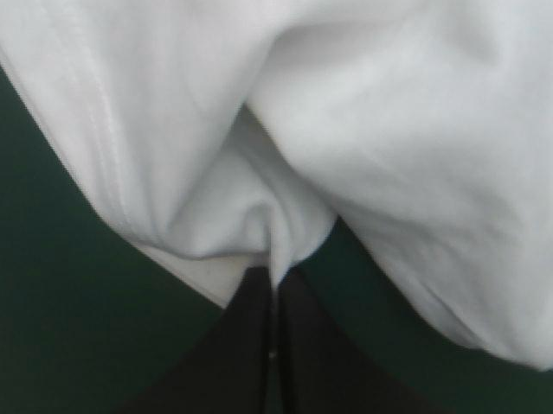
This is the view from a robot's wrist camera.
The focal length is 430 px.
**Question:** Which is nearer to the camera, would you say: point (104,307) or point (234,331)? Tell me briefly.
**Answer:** That's point (234,331).

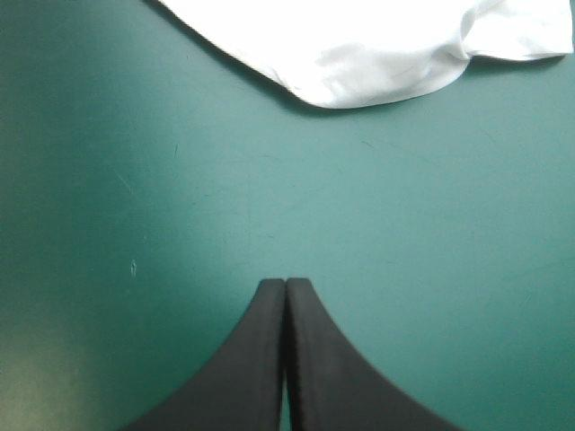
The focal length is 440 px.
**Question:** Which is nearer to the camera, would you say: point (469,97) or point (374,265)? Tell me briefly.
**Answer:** That's point (374,265).

